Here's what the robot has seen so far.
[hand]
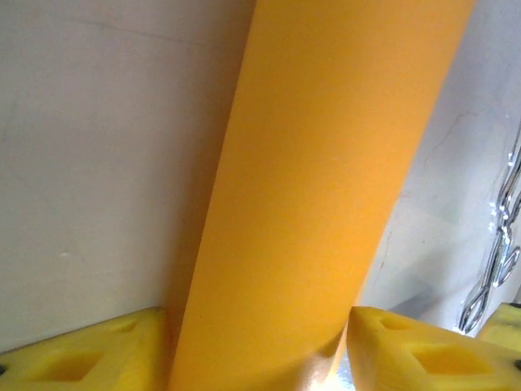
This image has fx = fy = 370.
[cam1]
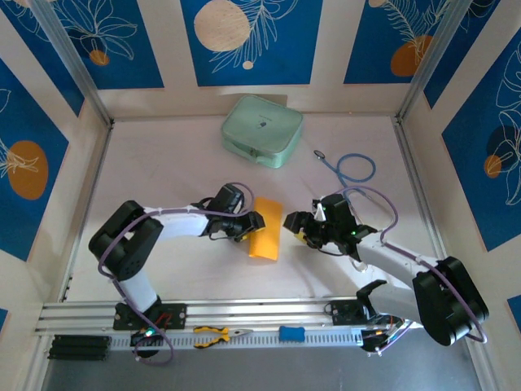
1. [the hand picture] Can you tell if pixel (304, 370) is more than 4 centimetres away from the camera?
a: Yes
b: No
a
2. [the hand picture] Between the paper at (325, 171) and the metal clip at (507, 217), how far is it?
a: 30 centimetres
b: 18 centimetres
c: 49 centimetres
a
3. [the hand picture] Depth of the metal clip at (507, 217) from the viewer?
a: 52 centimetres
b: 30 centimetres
b
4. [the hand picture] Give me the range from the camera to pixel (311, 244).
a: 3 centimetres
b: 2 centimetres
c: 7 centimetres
c
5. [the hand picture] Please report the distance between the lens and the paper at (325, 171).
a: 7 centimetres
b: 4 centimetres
a
